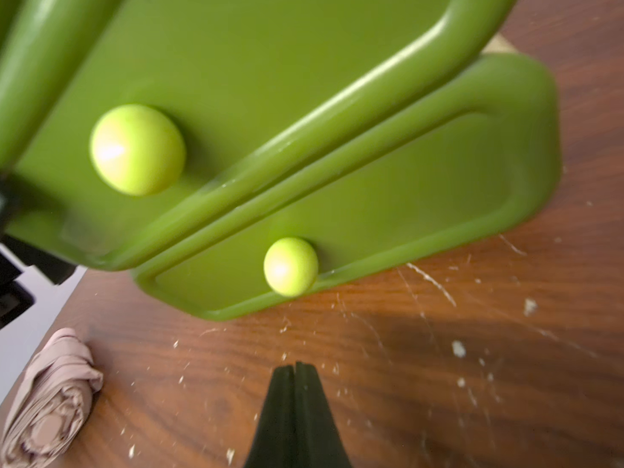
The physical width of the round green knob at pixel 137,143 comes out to 0.024 m.
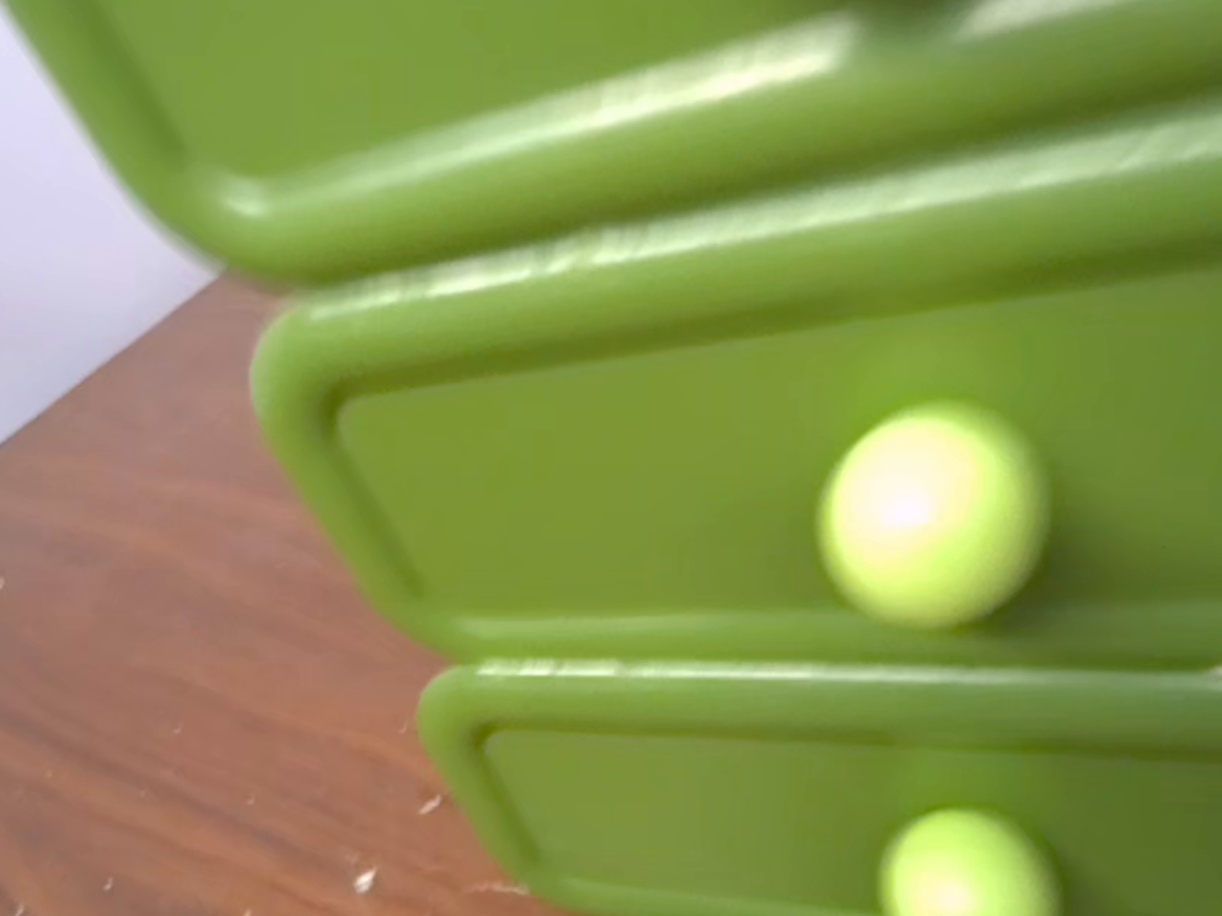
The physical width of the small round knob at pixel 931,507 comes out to 0.023 m.
